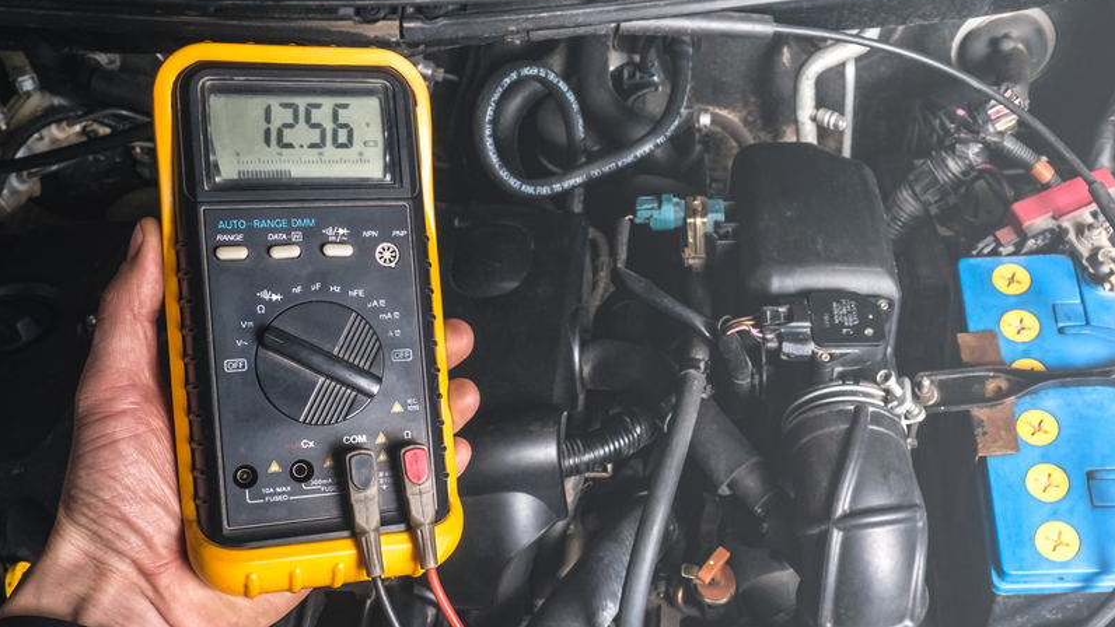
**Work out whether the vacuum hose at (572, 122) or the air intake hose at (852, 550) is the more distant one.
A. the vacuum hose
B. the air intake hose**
A

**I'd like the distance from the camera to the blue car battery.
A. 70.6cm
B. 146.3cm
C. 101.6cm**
A

